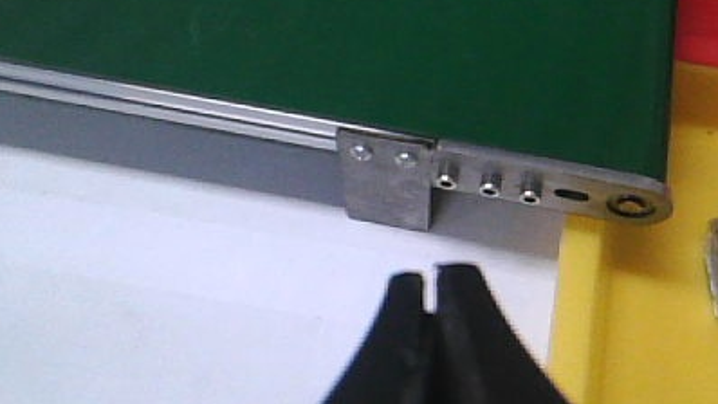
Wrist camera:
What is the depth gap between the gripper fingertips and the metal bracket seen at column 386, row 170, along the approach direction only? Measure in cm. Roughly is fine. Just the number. 19
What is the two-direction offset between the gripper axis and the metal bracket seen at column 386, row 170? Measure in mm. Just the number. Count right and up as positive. (-19, -63)
